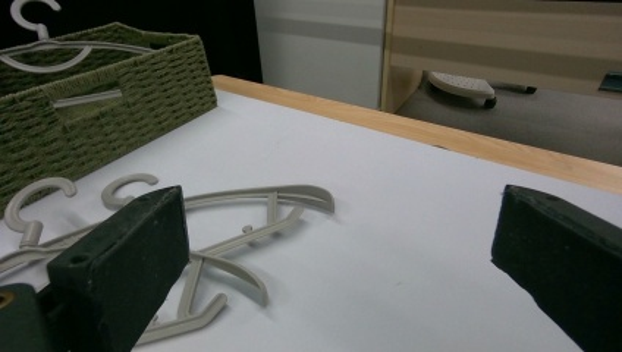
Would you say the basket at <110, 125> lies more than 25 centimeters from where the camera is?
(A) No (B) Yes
(B)
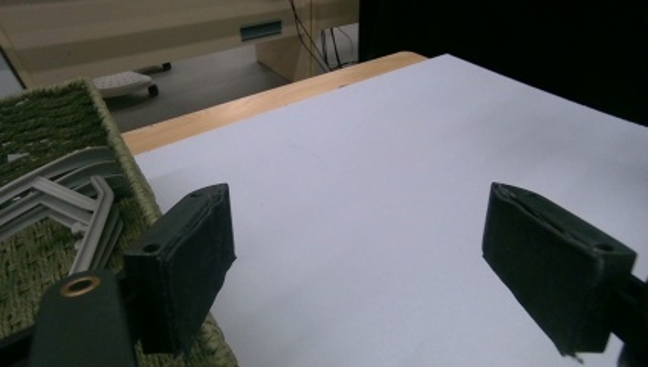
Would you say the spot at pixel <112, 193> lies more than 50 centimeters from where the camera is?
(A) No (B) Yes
(A)
